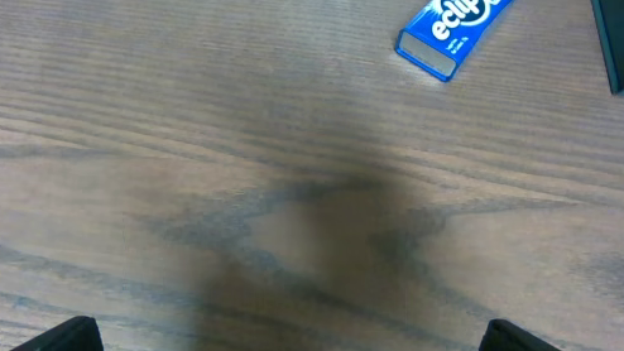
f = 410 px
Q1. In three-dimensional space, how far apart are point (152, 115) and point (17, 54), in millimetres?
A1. Approx. 99 mm.

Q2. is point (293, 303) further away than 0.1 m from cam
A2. Yes.

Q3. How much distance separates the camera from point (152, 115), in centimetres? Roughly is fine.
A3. Approx. 23 cm.

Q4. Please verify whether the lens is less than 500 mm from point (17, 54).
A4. Yes.

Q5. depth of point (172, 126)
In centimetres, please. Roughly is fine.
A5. Approx. 23 cm.

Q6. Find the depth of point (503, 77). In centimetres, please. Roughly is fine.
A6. Approx. 25 cm.

